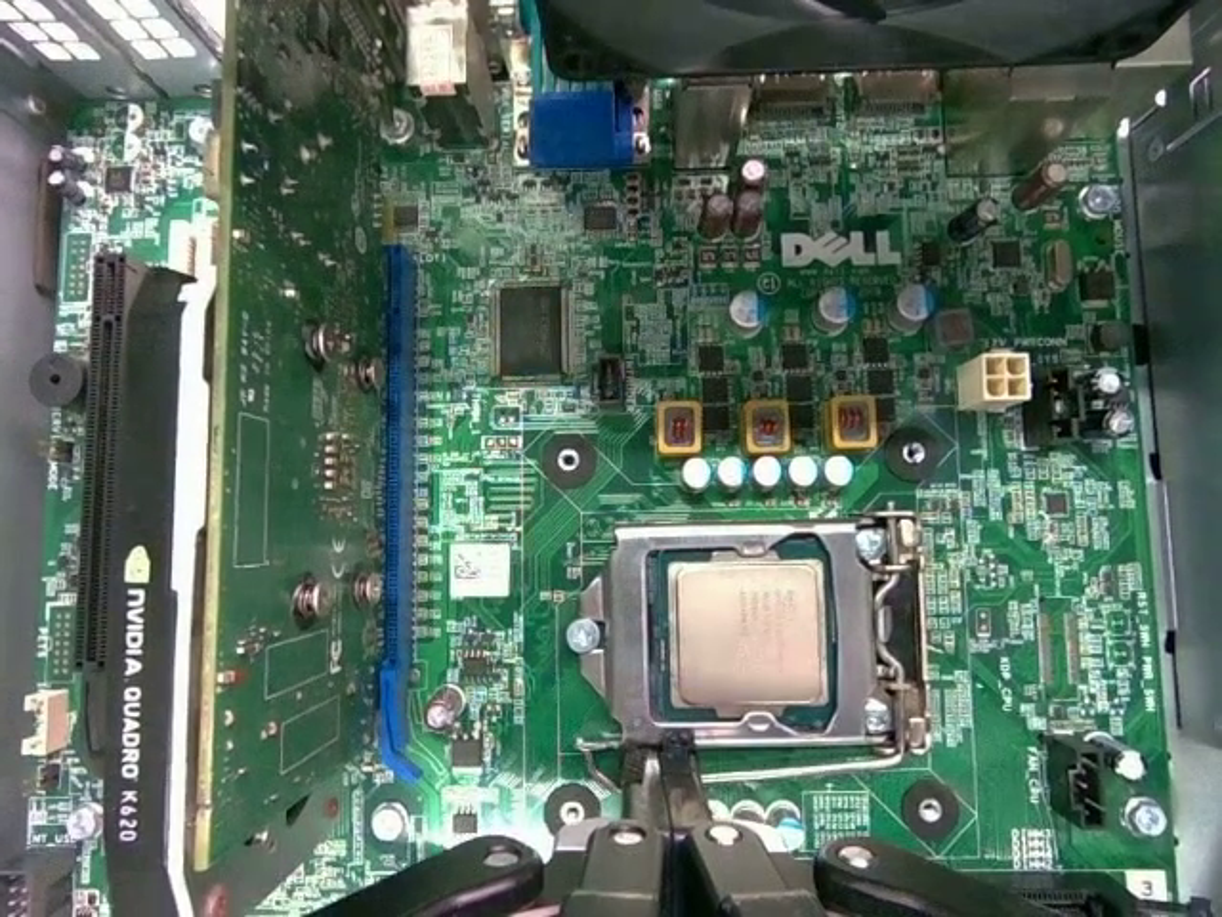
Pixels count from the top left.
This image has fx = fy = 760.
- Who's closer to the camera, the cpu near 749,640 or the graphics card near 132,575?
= graphics card
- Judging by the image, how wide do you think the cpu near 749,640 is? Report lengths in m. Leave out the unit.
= 0.032
